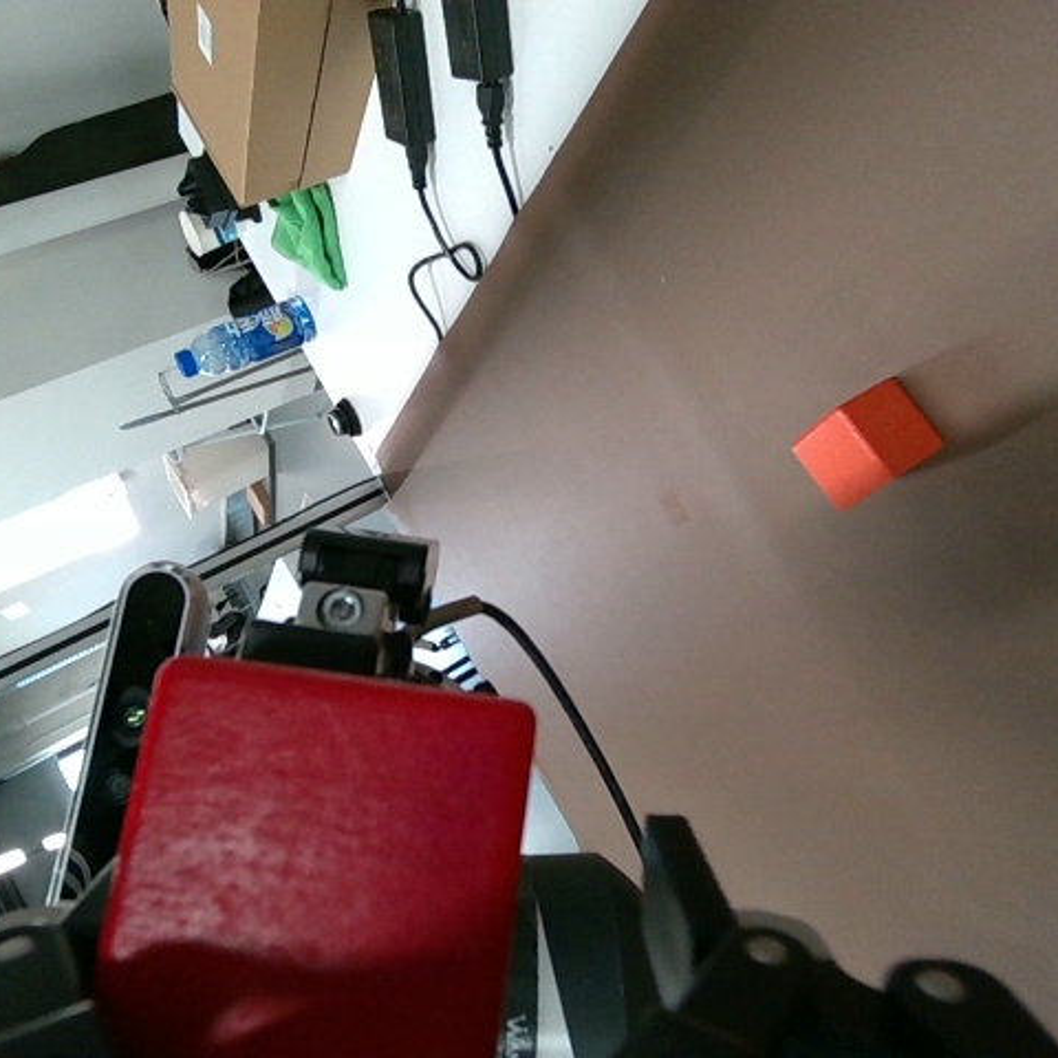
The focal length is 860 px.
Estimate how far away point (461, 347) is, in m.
0.92
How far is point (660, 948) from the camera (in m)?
0.14
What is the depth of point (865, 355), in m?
0.50
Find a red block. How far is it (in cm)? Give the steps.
Location: (876, 435)
Endpoints: (838, 407), (894, 479)
Size in pixels = √((894 - 838)² + (479 - 407)²) = 91 px
Real size ≈ 4.9 cm
Distance = focal length · real size / size in pixels = 860 · 4.9 / 91 = 46.3 cm
